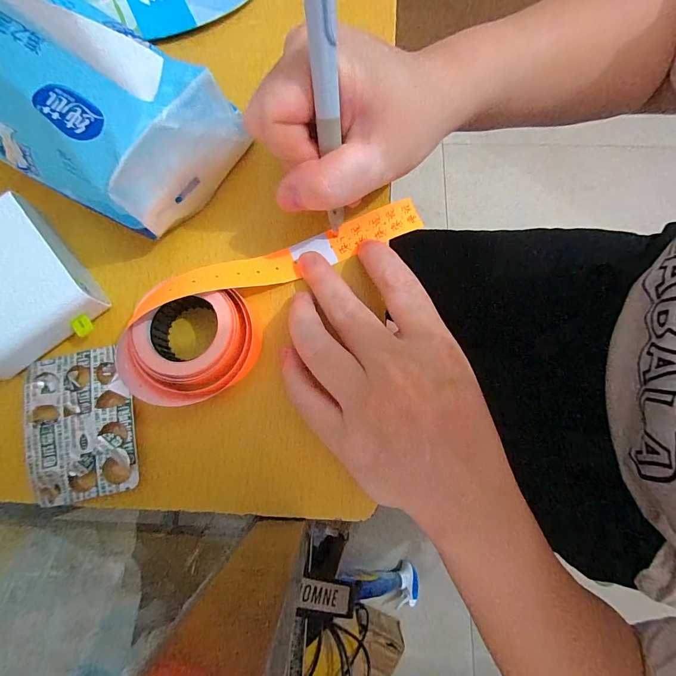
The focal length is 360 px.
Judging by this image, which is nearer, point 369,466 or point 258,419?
point 369,466

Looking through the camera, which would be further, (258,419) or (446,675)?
(446,675)

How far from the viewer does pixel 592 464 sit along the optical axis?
390mm

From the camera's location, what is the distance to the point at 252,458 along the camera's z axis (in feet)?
0.636

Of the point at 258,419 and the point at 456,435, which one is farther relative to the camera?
the point at 258,419

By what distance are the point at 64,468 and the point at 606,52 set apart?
1.304 feet

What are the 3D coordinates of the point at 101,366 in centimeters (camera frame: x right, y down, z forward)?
(-13.1, 1.6, 19.8)

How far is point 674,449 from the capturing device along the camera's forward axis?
0.709 ft

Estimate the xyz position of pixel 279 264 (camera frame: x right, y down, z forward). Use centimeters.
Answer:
(-3.5, -4.4, 21.3)

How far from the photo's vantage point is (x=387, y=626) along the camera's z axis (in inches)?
30.88

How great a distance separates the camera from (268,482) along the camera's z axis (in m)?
0.191

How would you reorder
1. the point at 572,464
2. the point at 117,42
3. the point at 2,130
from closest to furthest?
1. the point at 117,42
2. the point at 2,130
3. the point at 572,464

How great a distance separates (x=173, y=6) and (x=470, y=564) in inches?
15.51

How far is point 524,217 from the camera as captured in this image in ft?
3.459

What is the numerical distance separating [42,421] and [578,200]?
1.243 m

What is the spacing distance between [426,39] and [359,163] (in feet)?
3.626

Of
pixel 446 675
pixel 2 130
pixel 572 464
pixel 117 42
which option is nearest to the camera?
pixel 117 42

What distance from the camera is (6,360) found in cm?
18.3

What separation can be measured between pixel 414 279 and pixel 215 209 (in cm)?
13.0

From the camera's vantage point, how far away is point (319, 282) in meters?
0.196

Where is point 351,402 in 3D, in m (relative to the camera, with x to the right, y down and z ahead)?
(0.006, 0.029, 0.165)

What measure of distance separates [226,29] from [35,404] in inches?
10.46

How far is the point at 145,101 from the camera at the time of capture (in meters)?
0.158
